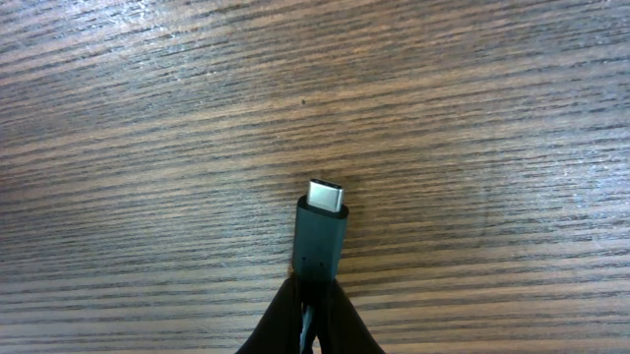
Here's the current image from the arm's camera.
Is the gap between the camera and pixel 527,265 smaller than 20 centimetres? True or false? true
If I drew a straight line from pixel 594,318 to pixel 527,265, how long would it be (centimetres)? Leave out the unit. 3.0
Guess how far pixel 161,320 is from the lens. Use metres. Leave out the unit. 0.114
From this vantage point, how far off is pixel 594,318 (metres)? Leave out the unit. 0.091
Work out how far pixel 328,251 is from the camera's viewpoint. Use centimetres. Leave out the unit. 8.1
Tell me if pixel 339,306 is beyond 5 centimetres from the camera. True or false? true
